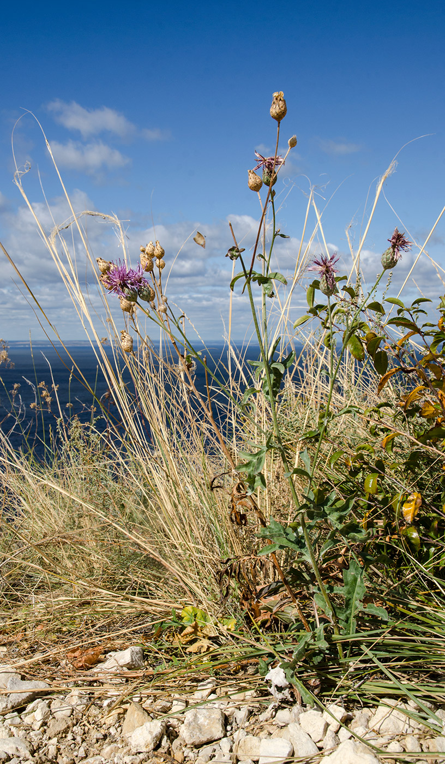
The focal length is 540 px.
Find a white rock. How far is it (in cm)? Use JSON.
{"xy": [122, 660], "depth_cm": 64.4}
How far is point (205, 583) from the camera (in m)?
0.722
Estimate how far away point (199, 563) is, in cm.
72.0
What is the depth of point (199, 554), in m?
0.738
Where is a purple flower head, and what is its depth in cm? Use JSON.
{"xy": [124, 279], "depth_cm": 63.0}
